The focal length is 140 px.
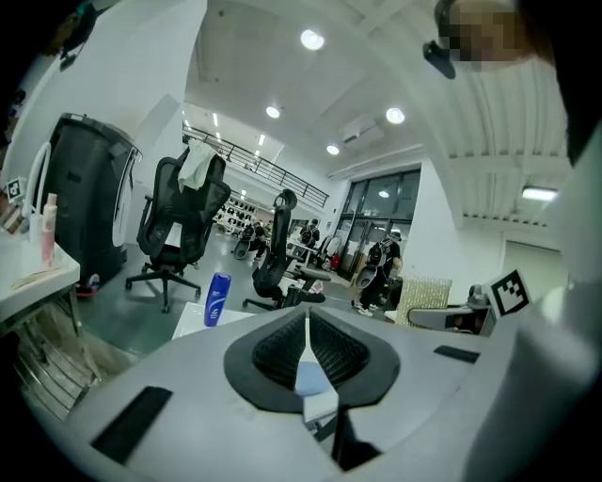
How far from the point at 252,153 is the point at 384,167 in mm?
5359

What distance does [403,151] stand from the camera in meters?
3.720

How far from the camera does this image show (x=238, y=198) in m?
5.502

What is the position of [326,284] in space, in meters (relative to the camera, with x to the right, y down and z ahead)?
(0.604, 1.240, 3.699)

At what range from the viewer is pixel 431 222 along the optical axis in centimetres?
293.6

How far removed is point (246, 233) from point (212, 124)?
209.74 inches

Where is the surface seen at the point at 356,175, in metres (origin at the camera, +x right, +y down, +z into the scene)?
(2.319, -2.854, 5.875)

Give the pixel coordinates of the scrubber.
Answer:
(315,376)

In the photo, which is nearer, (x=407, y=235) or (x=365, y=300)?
(x=365, y=300)

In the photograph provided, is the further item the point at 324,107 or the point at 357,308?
the point at 324,107

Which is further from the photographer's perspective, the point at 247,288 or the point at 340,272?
the point at 340,272

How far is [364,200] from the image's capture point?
562.3 centimetres

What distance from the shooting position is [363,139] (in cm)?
442.5

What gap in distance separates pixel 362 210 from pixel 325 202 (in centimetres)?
214.0

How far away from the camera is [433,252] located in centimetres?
273.4

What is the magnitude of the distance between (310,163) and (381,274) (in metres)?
6.134

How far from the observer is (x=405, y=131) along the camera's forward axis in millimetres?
3312

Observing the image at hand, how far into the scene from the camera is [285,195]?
3.542ft
